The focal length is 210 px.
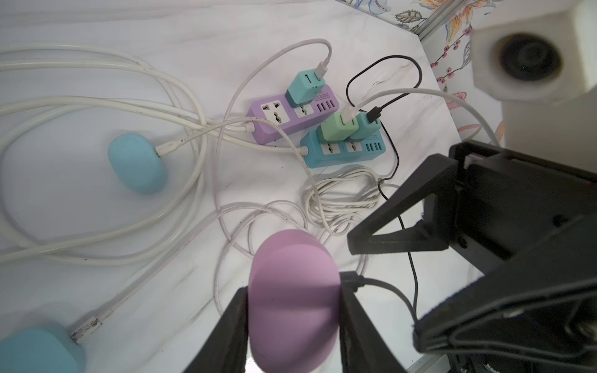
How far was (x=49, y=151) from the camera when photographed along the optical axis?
0.197 metres

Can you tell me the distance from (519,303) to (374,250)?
0.226 feet

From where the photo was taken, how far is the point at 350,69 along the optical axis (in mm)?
456

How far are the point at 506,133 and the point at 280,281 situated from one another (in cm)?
15.1

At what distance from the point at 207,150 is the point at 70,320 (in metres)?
0.186

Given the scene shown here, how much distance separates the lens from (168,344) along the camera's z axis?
19.5cm

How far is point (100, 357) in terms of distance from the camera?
174mm

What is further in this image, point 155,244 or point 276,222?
point 276,222

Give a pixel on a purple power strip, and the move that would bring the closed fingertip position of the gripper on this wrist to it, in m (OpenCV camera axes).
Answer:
[284, 116], offset (-0.016, -0.138, 0.203)

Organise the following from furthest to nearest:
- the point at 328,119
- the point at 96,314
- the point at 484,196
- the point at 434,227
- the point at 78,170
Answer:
1. the point at 328,119
2. the point at 78,170
3. the point at 96,314
4. the point at 434,227
5. the point at 484,196

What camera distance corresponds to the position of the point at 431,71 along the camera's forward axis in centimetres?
64.7

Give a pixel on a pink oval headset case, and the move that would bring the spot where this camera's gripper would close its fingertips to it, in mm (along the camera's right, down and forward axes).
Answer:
(293, 310), offset (-1, -3, -13)

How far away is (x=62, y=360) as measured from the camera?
15.0cm

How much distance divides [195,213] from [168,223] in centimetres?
2.8

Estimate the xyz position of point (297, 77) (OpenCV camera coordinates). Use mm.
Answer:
(2, -130, 278)

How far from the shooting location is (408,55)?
1.991 ft

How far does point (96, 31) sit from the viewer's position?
0.248 m

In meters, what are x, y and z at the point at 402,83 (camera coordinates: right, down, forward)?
(0.278, -0.239, 0.543)
